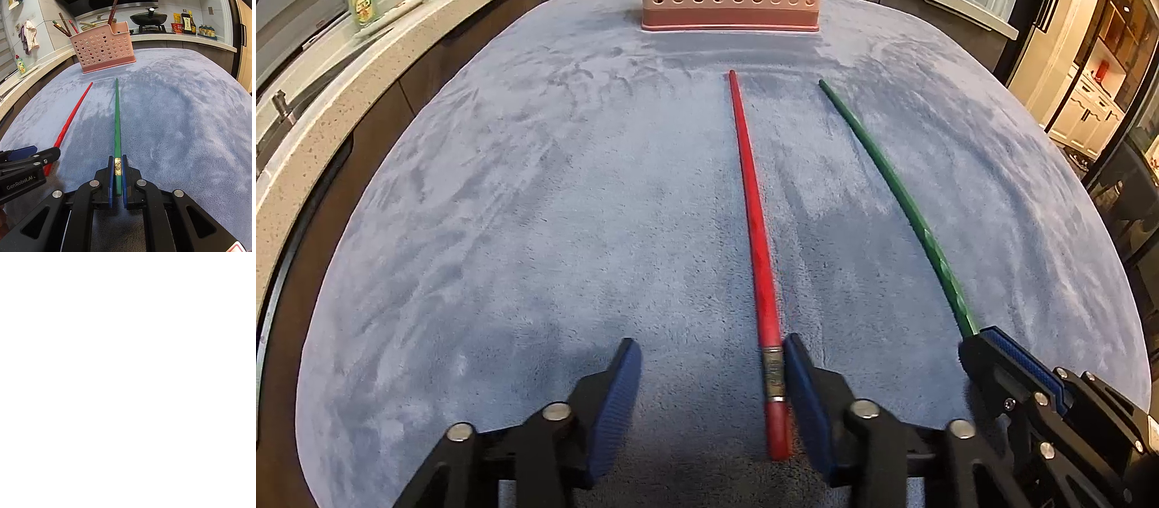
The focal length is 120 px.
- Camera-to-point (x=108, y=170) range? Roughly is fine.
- ~9cm
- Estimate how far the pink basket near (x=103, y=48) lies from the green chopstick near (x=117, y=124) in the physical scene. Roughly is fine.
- ~28cm
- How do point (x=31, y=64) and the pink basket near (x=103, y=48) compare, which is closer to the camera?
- the pink basket near (x=103, y=48)
